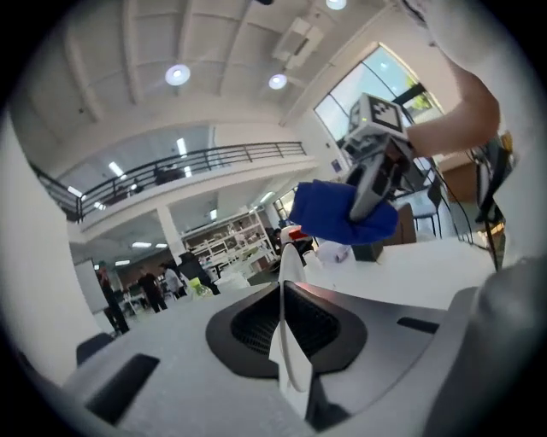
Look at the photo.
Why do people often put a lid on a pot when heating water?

A lid keeps the heat in, so the water boils faster.

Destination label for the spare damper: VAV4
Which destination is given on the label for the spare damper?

The spare damper's label gives the destination as VAV4.

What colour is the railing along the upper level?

The railing on the upper level is black.

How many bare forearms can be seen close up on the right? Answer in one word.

One

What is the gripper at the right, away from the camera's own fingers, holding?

A blue cloth

Tell me how far into the scene the point at 167,238 sits, measured from the camera. Report lengths in centimetres. A rough figure will do. Write numbers in words.

Two hundred fourteen centimetres

